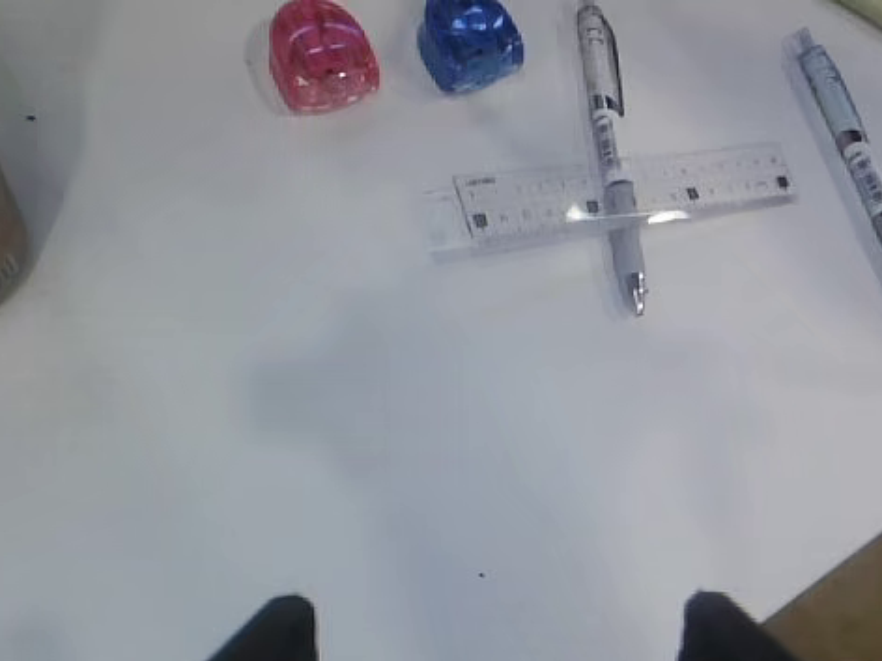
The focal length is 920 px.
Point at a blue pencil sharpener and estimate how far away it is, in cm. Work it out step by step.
Position in the image: (471, 45)
Edges: (419, 46), (522, 46)
Apparent span = 522 − 419 = 103 px
Actual span ≈ 4.1 cm
Depth = focal length × actual span / apparent span = 920 × 4.1 / 103 = 36.6 cm
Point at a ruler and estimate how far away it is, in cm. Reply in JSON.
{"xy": [512, 210], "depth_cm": 34.8}
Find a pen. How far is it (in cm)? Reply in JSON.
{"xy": [828, 88], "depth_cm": 41.6}
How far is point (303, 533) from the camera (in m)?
0.31
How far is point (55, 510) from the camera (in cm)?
29.4
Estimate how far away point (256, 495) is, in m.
0.31
